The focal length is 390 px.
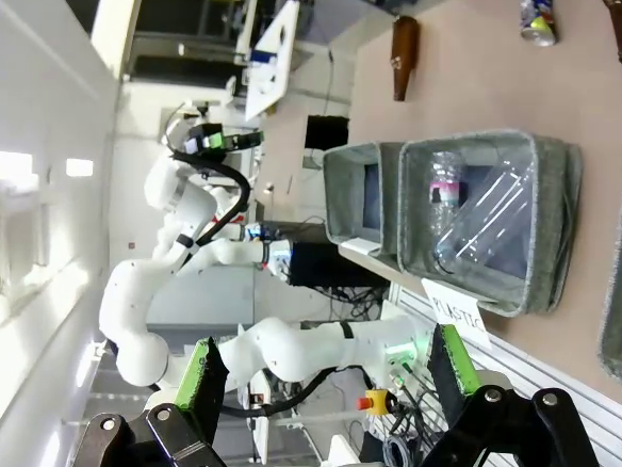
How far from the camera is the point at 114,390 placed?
396.9 centimetres

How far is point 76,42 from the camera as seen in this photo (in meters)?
3.224

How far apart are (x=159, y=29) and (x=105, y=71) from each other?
38.83 inches

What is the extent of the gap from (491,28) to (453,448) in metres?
0.669

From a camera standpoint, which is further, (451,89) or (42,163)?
(42,163)

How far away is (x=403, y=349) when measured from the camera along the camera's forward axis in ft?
3.067

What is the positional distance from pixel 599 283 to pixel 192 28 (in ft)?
19.170

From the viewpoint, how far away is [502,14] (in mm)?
517

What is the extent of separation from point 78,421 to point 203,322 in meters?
2.866

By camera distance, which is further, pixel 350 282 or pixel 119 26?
pixel 119 26

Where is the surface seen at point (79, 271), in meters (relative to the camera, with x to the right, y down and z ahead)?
(-2.726, 0.419, 3.994)

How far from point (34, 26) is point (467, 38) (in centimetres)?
322.8

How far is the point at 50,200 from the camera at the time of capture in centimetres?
309.9

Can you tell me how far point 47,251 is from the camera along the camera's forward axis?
299.5 centimetres

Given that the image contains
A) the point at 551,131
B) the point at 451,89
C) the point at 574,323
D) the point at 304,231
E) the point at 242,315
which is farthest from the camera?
the point at 242,315

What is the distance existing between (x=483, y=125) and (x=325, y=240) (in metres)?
1.461

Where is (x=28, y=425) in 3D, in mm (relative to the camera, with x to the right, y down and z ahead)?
(-2250, 1487, 2204)

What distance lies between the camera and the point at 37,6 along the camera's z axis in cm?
215.9

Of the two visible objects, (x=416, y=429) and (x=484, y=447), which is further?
(x=416, y=429)

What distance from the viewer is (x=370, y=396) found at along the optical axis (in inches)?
41.12

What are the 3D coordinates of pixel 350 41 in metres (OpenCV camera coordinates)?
(0.351, -1.717, 3.167)

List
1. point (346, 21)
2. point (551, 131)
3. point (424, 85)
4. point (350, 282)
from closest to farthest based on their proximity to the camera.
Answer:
point (551, 131) < point (424, 85) < point (350, 282) < point (346, 21)

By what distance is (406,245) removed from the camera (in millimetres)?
653
